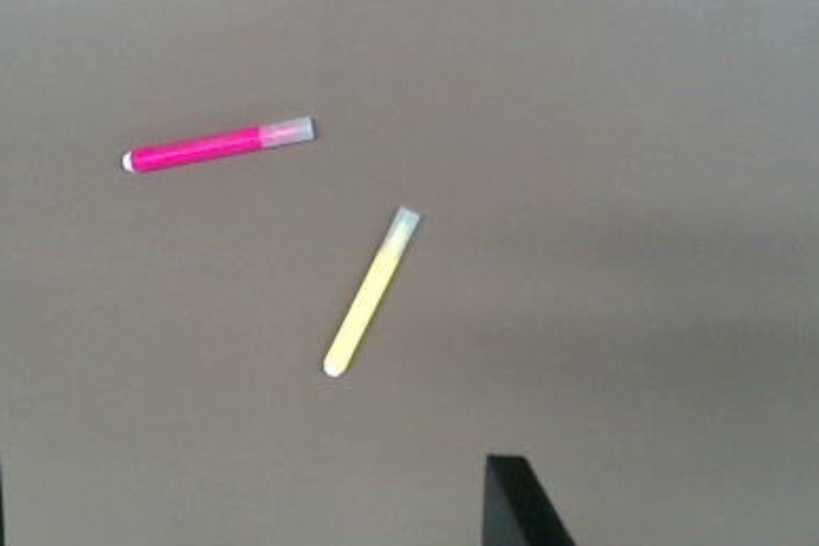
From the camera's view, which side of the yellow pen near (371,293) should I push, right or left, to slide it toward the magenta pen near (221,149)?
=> Right
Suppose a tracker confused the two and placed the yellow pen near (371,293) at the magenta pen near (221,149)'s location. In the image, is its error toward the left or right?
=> Left
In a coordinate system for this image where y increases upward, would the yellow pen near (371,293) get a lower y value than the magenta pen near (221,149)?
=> Yes
